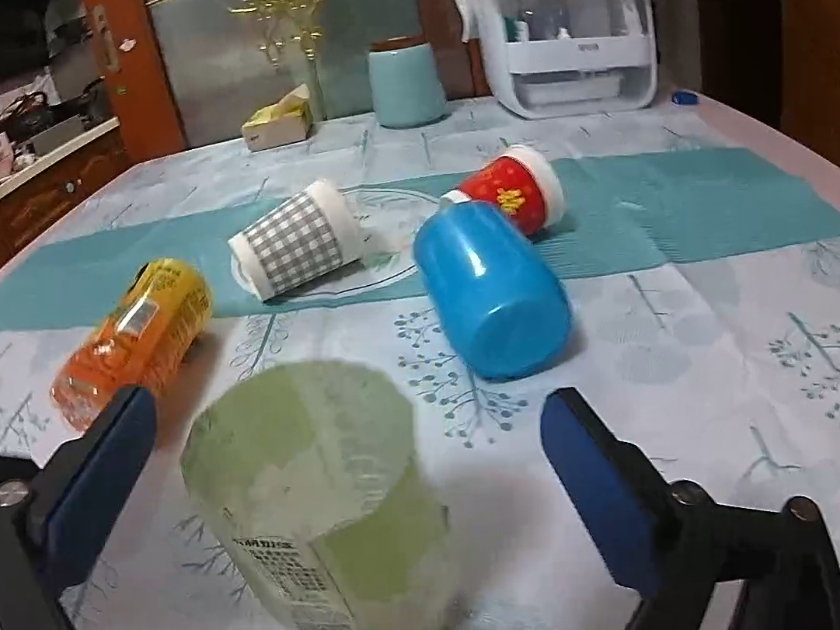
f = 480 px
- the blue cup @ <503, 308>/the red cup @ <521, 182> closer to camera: The blue cup
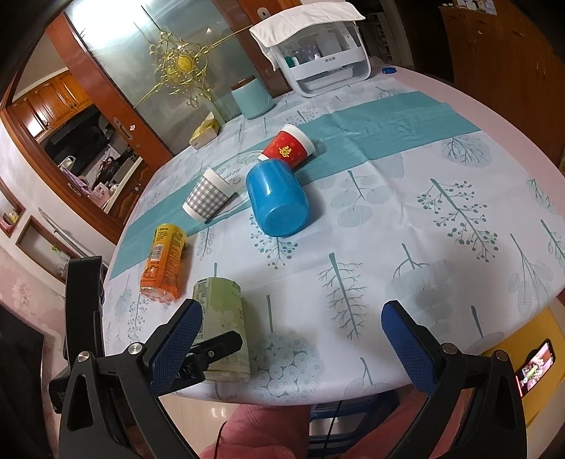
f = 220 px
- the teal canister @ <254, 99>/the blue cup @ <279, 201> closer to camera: The blue cup
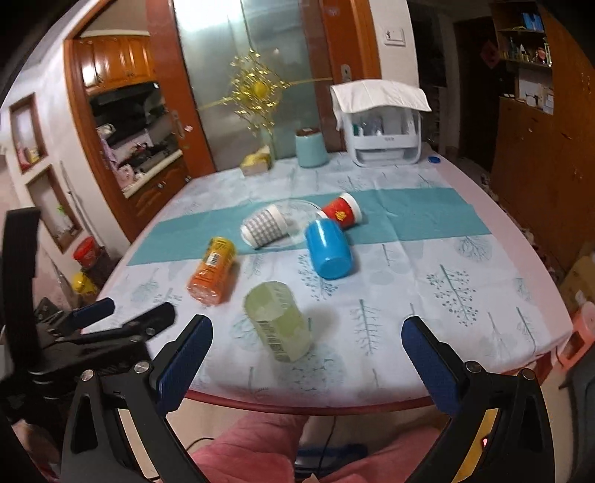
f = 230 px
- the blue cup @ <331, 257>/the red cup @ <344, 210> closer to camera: The blue cup
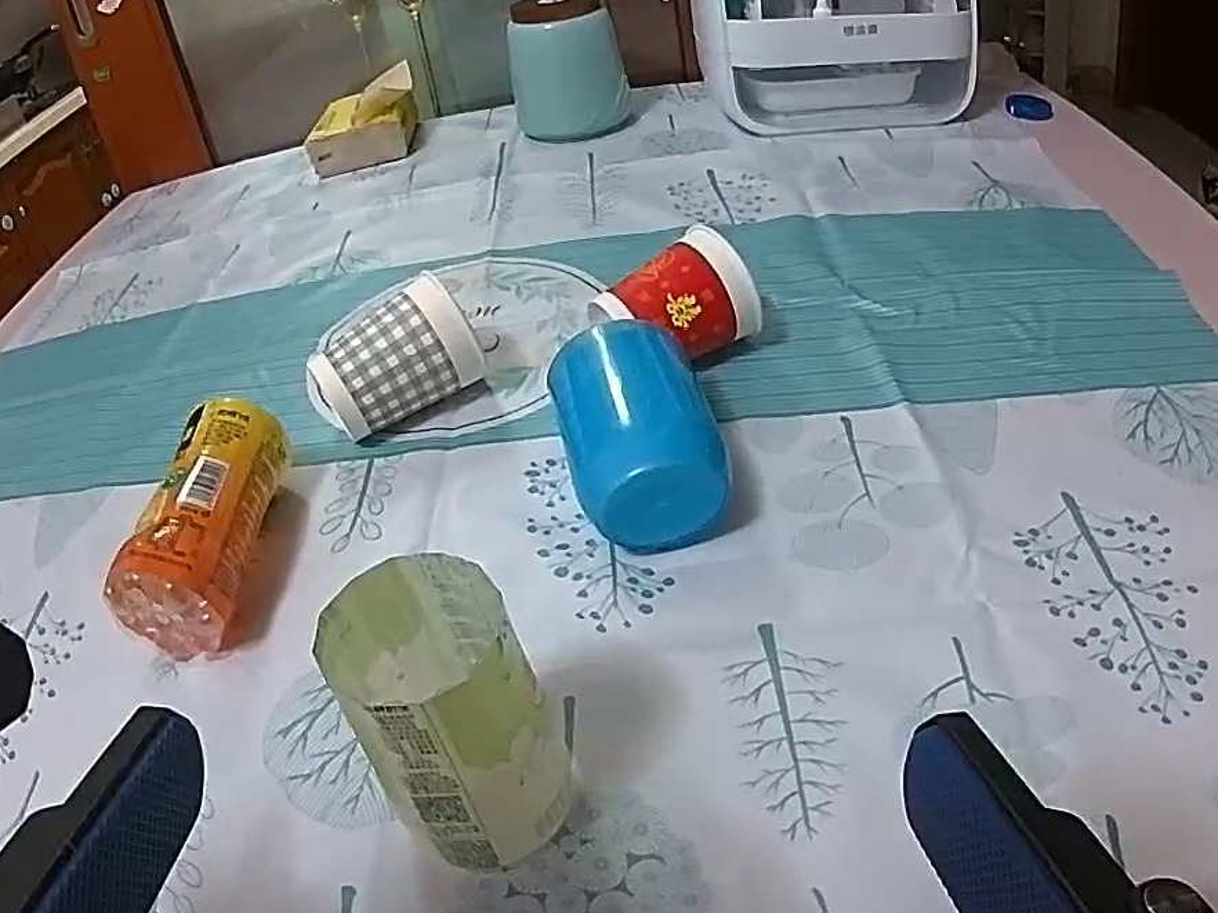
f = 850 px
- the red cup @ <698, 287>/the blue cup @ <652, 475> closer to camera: The blue cup
